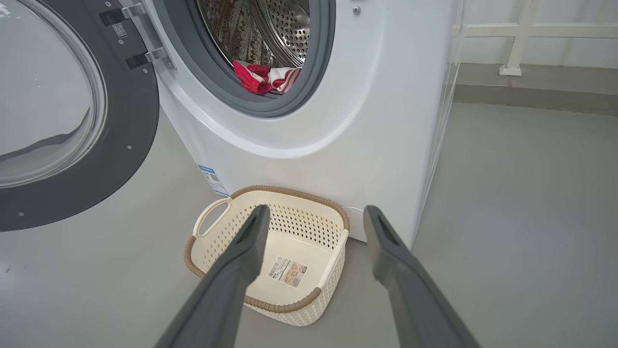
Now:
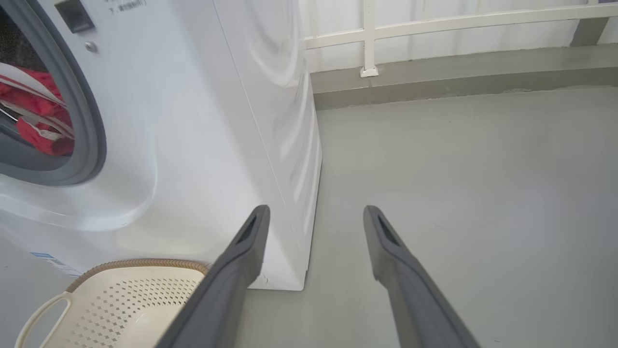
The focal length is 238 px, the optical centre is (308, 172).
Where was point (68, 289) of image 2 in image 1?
[231, 196]
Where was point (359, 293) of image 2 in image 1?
[465, 278]
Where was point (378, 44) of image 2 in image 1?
[529, 43]
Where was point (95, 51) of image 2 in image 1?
[358, 14]
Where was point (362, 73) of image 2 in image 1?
[501, 71]
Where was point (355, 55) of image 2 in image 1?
[496, 50]
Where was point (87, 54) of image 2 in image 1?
[349, 16]
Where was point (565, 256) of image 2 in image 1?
out of view
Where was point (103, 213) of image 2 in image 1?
[276, 145]
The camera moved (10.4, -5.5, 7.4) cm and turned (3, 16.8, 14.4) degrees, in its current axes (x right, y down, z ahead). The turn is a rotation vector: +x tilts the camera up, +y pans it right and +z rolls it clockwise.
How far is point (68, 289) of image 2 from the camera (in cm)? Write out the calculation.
Same point in image 1: (231, 196)
Lens distortion: too large to triangulate
Depth ≈ 35.7 cm
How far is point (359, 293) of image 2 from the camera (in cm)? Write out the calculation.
Same point in image 1: (465, 278)
Lens distortion: small
Corrected for the turn = (465, 278) rotated by (-3, -16.8, -14.4) degrees = (401, 247)
Parallax in y = 247 - 293 = -46 px
Pixels from centre = 247 - 172 = 75 px
Depth = (focal length × move down - pixels from centre × move ahead) / parallax = (238 × (-5.5) - 75 × 7.4) / (-46) = (-1309 - 555) / (-46) = -1864 / (-46) = 40.5 cm
